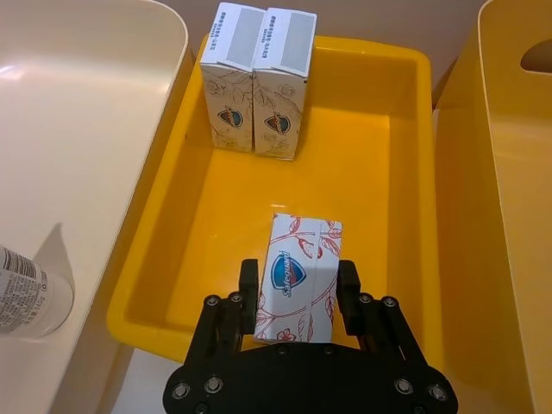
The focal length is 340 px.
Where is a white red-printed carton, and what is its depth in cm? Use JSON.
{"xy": [299, 278], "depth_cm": 16.4}
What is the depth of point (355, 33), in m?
0.277
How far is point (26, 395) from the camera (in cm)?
23.1
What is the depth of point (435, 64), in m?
0.288
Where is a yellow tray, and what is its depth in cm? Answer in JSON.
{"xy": [360, 172], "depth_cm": 29.8}
